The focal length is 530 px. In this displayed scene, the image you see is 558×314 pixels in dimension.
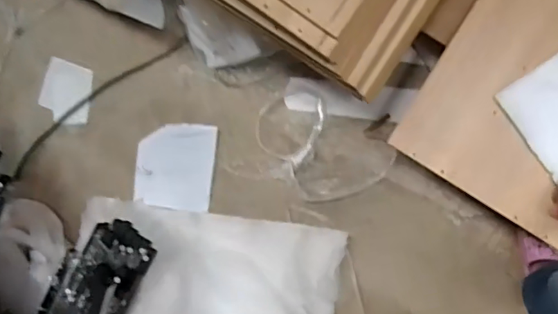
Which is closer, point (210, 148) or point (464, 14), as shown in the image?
point (464, 14)

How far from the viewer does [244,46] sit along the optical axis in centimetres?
120.8

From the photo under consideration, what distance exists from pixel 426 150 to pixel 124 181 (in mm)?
734

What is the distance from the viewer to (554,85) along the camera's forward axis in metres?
0.96

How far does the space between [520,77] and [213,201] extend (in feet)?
2.39

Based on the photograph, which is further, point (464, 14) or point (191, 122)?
point (191, 122)

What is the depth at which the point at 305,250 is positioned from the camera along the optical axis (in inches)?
47.05

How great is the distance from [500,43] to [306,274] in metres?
0.63

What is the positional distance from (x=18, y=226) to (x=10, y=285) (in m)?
0.14

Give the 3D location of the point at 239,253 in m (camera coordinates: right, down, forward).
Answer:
(-0.088, 0.221, 1.200)

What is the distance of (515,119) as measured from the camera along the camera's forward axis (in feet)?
3.22

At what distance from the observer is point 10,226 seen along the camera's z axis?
130.1cm

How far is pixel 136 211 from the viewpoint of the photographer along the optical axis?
1.30 meters

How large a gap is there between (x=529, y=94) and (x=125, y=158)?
918 millimetres

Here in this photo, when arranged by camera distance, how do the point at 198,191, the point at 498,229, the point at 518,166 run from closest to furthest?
the point at 518,166, the point at 498,229, the point at 198,191

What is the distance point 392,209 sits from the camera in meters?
1.17

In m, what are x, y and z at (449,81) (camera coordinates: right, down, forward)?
(0.319, -0.140, 0.979)

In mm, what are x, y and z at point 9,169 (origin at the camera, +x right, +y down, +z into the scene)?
(-659, 36, 1375)

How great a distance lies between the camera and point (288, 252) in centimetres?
119.7

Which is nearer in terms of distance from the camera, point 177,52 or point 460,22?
point 460,22

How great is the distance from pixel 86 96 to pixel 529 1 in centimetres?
102.3

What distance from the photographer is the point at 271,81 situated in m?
1.25

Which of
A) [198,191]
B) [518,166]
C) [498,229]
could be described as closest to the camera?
[518,166]
